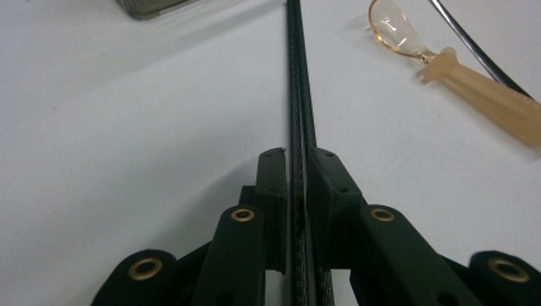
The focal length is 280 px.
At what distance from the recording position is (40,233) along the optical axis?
9.8 cm

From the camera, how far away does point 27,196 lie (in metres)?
0.104

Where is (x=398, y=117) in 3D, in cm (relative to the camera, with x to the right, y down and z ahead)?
(6.9, -1.8, 14.8)

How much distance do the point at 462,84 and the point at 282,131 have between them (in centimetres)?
11.0

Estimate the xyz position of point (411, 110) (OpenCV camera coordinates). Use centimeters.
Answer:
(7.8, -2.3, 15.2)

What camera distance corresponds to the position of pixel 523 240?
12.5cm

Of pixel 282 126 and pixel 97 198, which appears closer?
pixel 97 198

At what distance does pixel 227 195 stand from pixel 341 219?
55mm

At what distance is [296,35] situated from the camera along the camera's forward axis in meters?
0.166

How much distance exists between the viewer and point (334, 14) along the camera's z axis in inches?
7.12

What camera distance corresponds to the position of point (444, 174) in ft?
0.444

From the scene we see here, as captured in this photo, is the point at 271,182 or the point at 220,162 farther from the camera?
the point at 220,162

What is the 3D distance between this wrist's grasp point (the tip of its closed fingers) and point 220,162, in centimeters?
3.3

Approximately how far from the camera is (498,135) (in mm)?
152

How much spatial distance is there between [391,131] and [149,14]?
0.146 metres

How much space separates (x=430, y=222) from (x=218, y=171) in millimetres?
96

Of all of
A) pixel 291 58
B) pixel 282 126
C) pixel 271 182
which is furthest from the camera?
pixel 291 58

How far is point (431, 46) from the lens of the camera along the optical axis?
0.180 m

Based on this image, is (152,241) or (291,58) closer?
(152,241)

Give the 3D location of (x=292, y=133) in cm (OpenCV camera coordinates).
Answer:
(1.1, -0.9, 12.4)

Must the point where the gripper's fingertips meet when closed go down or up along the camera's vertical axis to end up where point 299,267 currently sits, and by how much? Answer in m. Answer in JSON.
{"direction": "down", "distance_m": 0.029}

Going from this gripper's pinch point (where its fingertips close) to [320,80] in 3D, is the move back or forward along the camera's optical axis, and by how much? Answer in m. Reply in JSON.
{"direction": "forward", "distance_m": 0.039}

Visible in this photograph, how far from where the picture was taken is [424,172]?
0.134 metres

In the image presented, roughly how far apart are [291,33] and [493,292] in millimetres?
153

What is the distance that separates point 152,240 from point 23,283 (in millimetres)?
41

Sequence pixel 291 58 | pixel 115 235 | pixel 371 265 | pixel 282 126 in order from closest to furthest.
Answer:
pixel 371 265 → pixel 115 235 → pixel 282 126 → pixel 291 58

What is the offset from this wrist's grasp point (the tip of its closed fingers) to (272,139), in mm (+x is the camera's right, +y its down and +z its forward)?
(-9, -13, 16)
